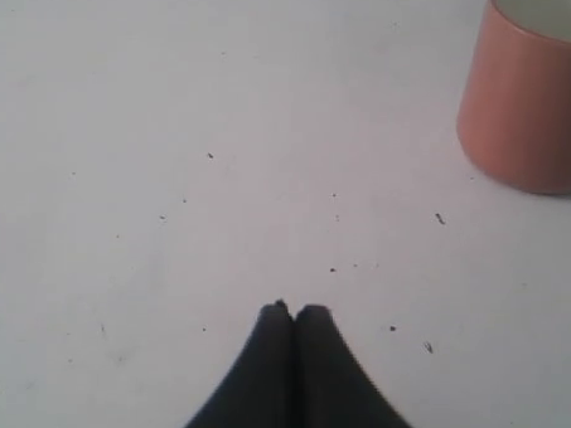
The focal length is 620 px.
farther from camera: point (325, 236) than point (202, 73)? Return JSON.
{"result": false}
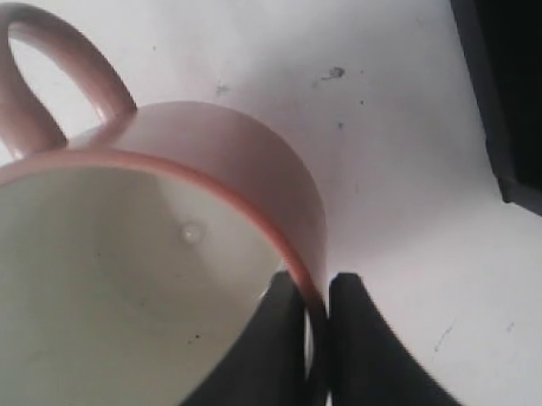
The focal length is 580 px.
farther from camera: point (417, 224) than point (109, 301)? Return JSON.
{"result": true}
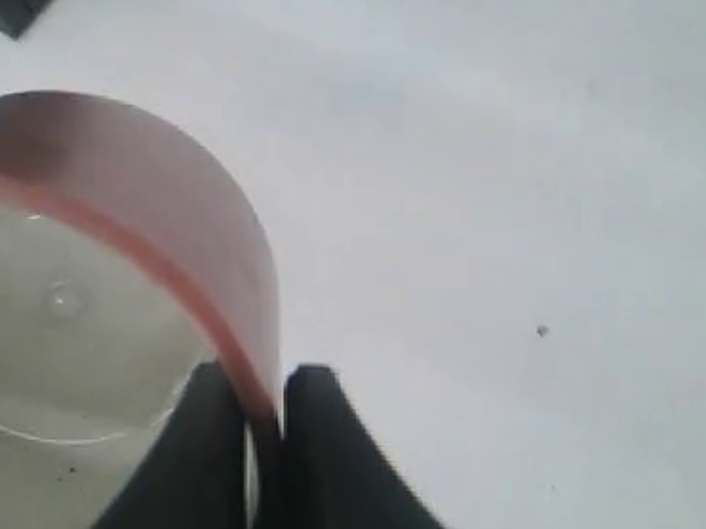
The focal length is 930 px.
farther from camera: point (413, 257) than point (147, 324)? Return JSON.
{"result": true}
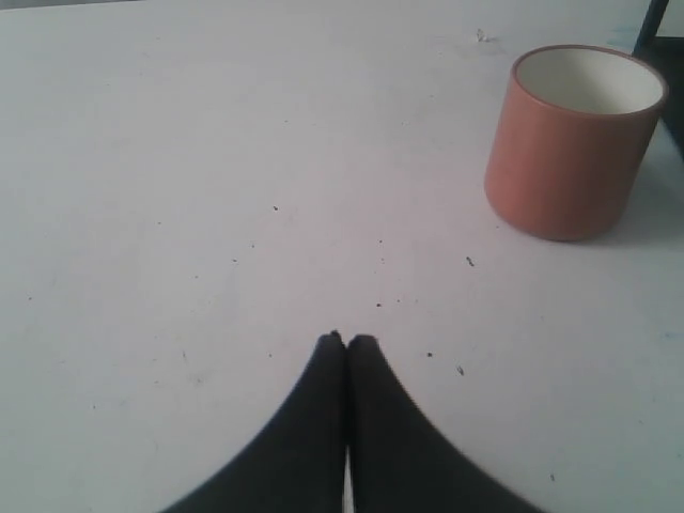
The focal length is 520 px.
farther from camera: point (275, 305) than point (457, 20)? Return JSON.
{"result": false}
